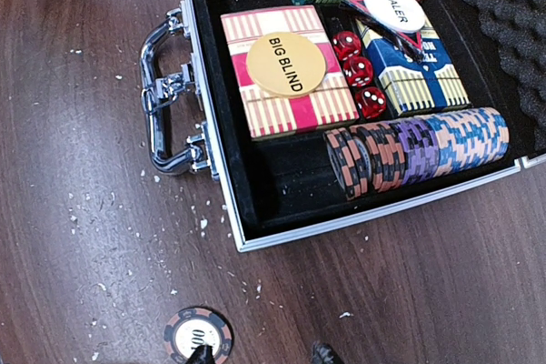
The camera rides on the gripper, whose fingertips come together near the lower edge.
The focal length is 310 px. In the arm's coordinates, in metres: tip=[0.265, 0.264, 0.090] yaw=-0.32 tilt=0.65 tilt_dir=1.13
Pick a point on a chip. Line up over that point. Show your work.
Chip: pixel (195, 327)
Where the gripper would land: (252, 318)
Error right in the image ≈ -0.033 m
Error up in the image ≈ -0.005 m
Image right, in the arm's axes = (cos(yaw), sin(yaw)) = (cos(-0.32), sin(-0.32)) = (0.949, -0.315)
Image up, in the arm's axes = (-sin(yaw), cos(yaw)) = (0.315, 0.949)
Move = error right * image right + error up * image up = -0.033 * (0.949, -0.315) + (-0.005) * (0.315, 0.949) = (-0.033, 0.006) m
Target = tip + move = (0.265, 0.264) + (-0.033, 0.006) = (0.232, 0.270) m
Length of the move = sqrt((-0.033)^2 + 0.006^2) = 0.034 m
Lined up before moving (within 0.02 m)? 0.034 >= 0.02, so no
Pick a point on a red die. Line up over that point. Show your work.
Red die: pixel (371, 99)
Where the gripper would land: (252, 318)
Error right in the image ≈ 0.074 m
Error up in the image ≈ 0.129 m
Image right, in the arm's axes = (cos(yaw), sin(yaw)) = (cos(-0.32), sin(-0.32)) = (0.949, -0.315)
Image up, in the arm's axes = (-sin(yaw), cos(yaw)) = (0.315, 0.949)
Move = error right * image right + error up * image up = 0.074 * (0.949, -0.315) + 0.129 * (0.315, 0.949) = (0.111, 0.099) m
Target = tip + move = (0.265, 0.264) + (0.111, 0.099) = (0.376, 0.363) m
Length of the move = sqrt(0.111^2 + 0.099^2) = 0.149 m
Lined up before moving (within 0.02 m)? 0.149 >= 0.02, so no
